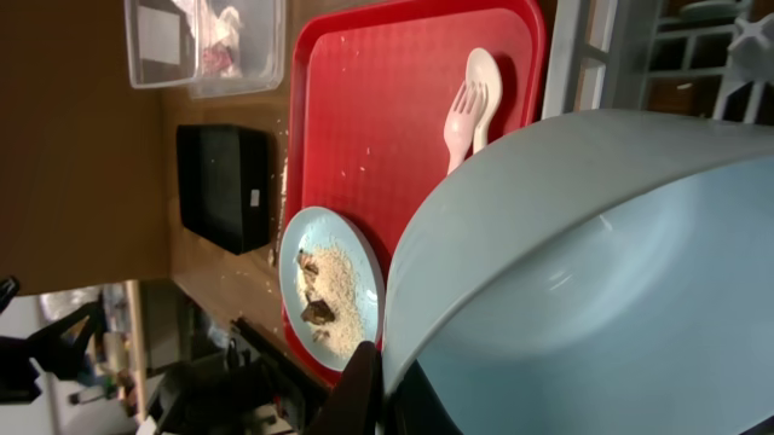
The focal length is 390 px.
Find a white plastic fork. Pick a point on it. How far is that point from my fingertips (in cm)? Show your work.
Where the fingertips would meet: at (382, 360), depth ≈ 9.5 cm
White plastic fork: at (463, 115), depth ≈ 29.2 cm
Forward = object depth − fingertip depth = 29.2 − 9.5 = 19.7 cm
Right of the fingertips ≈ 6.0 cm
Down from the fingertips ≈ -11.0 cm
Total distance = √(forward² + right² + down²) = √(19.7² + 6.0² + (-11.0)²) = 23.3 cm
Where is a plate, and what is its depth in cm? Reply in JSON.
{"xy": [318, 230], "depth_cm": 45.4}
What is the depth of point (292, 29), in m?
0.470
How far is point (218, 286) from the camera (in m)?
0.726
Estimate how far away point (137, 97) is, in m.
0.839
